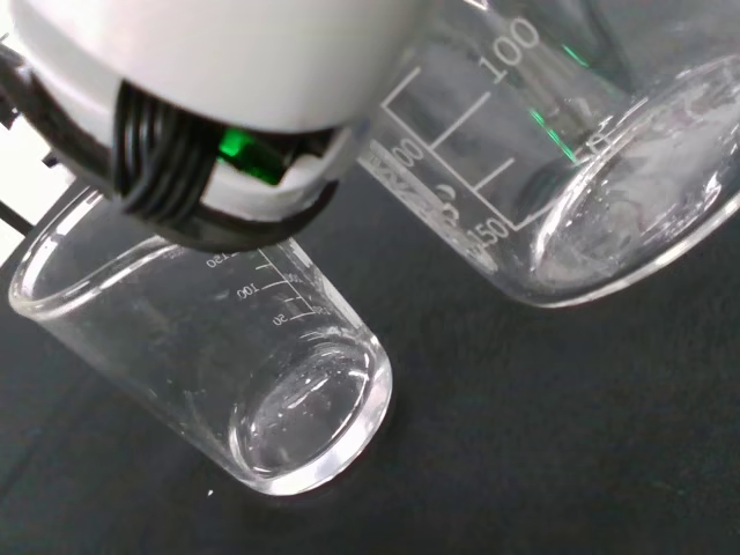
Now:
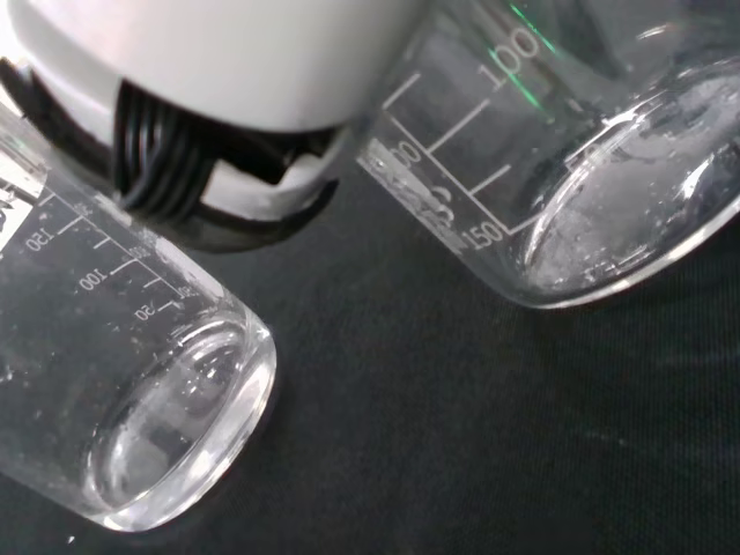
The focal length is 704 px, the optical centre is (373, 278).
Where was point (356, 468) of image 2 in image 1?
[472, 474]
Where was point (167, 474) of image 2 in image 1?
[305, 458]
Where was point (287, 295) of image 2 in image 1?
[393, 318]
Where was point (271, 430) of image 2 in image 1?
[391, 432]
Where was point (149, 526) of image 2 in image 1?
[289, 493]
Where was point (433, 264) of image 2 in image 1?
[529, 319]
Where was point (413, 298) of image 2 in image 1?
[512, 345]
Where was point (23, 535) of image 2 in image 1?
[155, 486]
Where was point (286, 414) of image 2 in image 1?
[403, 421]
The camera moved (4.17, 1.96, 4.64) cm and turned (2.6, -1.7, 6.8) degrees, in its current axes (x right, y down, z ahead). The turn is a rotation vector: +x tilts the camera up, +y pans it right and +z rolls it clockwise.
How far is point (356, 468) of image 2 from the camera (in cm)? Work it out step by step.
Same point in image 1: (472, 474)
Lens distortion: small
Corrected for the turn = (472, 474) rotated by (-2.6, 1.7, -6.8) degrees = (520, 495)
Shift in x = 520 - 356 = 164 px
Pixels from centre = 520 - 373 = 147 px
Depth = (focal length * move right - pixels from centre * move ahead) / shift = (704 * 4.17 - 147 * 4.64) / 164 = (2935.68 - 682.08) / 164 = 2253.6 / 164 = 13.7 cm
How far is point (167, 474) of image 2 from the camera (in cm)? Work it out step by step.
Same point in image 1: (305, 458)
Lens distortion: small
Corrected for the turn = (305, 458) rotated by (-2.6, 1.7, -6.8) degrees = (349, 498)
Shift in x = 349 - 167 = 182 px
Pixels from centre = 349 - 373 = -24 px
Depth = (focal length * move right - pixels from centre * move ahead) / shift = (704 * 4.17 - (-24) * 4.64) / 182 = (2935.68 - (-111.36)) / 182 = 3047.04 / 182 = 16.7 cm
